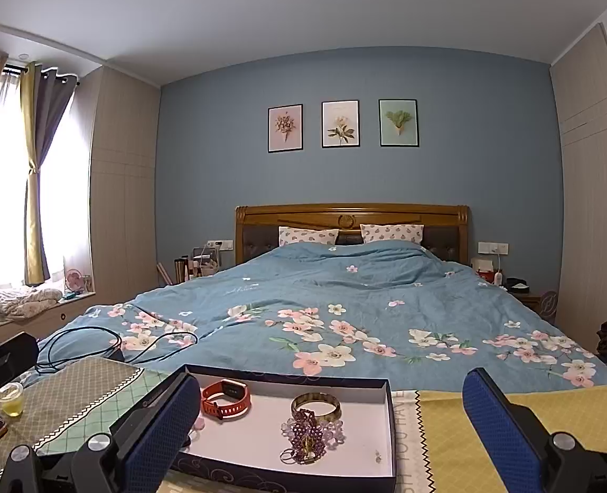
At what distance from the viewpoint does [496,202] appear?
2.142 m

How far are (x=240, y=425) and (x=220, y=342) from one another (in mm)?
401

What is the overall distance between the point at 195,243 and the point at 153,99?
156.2 centimetres

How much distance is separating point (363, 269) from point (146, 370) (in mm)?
1497

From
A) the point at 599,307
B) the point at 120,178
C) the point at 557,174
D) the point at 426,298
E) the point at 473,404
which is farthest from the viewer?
the point at 120,178

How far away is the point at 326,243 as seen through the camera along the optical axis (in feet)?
7.450

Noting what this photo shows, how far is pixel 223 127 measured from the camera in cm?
269.6

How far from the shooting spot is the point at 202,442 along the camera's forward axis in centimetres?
30.0

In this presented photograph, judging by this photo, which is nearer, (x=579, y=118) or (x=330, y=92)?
(x=579, y=118)

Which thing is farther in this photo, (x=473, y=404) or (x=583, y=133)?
(x=583, y=133)

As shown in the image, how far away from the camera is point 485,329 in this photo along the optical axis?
2.884 ft

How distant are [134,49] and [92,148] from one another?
857 mm

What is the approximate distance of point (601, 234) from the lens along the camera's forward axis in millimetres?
1443

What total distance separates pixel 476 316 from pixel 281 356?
72.1cm

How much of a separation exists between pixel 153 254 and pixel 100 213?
770mm

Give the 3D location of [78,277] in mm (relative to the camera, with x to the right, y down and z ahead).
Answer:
(-1833, 185, 2166)

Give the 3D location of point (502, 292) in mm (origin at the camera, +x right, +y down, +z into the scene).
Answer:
(888, 186, 1246)

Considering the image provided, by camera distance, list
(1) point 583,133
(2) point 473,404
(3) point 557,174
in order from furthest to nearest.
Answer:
1. (3) point 557,174
2. (1) point 583,133
3. (2) point 473,404

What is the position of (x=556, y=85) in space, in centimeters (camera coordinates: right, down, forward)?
(202.7, -144.3, 184.2)

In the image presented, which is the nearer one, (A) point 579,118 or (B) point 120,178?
(A) point 579,118

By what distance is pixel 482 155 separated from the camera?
214.7 cm

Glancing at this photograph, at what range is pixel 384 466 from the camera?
0.256 metres

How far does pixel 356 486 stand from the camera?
212mm
